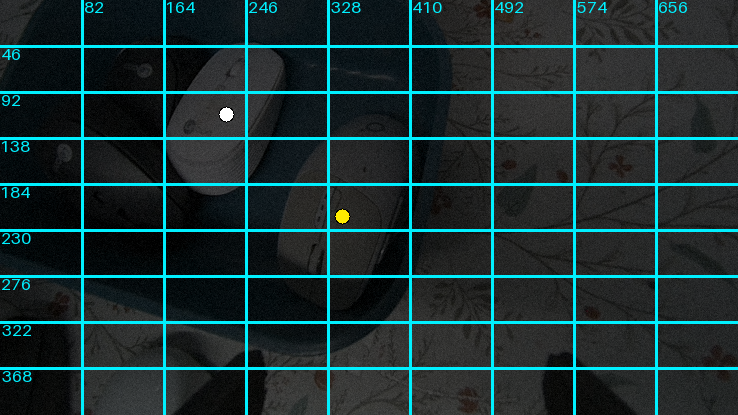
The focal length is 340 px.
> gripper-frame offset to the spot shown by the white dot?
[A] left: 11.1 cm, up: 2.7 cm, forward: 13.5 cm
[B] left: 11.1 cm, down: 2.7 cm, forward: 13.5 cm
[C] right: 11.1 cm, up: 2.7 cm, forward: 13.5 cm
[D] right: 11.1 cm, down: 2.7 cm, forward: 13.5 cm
A
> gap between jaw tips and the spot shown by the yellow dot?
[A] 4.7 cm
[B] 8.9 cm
B
